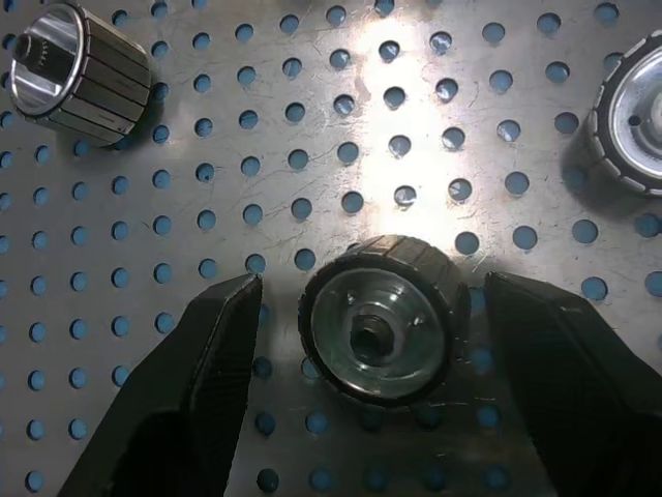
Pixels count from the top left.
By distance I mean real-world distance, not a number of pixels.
As the crow flies, point 25,213 to point 159,186 is 0.05 m.
The distance of point 486,310 from point 615,227 is about 0.04 m.
The distance of point 119,228 from point 110,118 is about 0.03 m.
The nearer to the camera, of point 119,228 and point 516,239, is point 516,239.
From the viewpoint of this photo, point 159,186 is 0.13 m away.
The distance from the camera to point 486,310 comes out to 0.10 m.
The z-distance from the camera to point 25,213 is 0.14 m.
The distance from the camera to point 615,227 comes out to 0.10 m.
